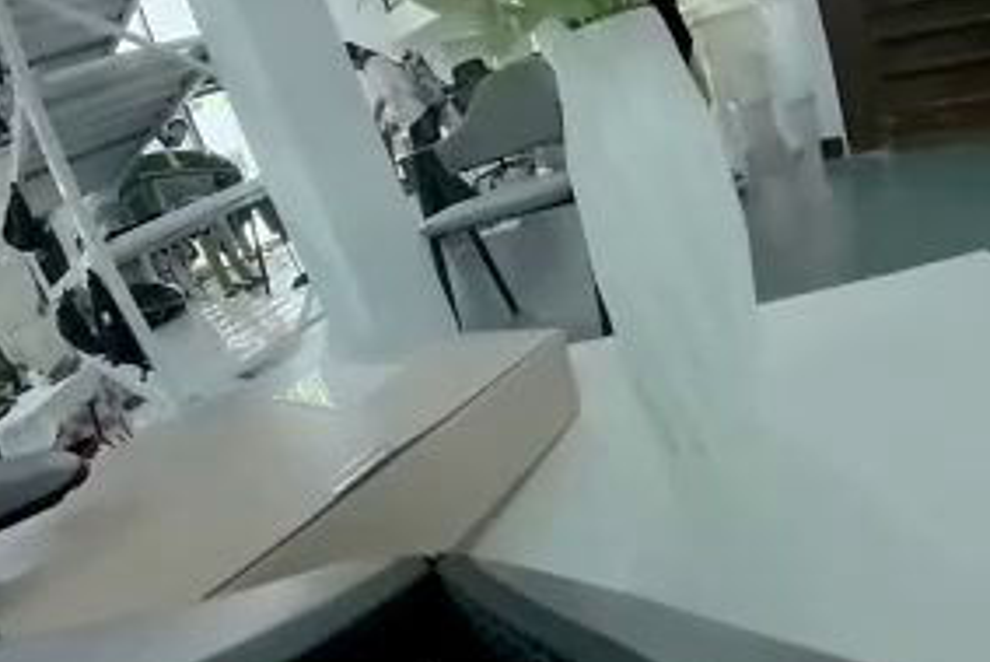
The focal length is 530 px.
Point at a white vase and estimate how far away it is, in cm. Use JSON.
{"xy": [662, 218], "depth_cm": 21.4}
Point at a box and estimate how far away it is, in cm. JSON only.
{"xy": [351, 432], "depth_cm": 26.9}
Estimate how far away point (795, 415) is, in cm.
24.6
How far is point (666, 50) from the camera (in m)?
0.20
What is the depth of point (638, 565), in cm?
20.8
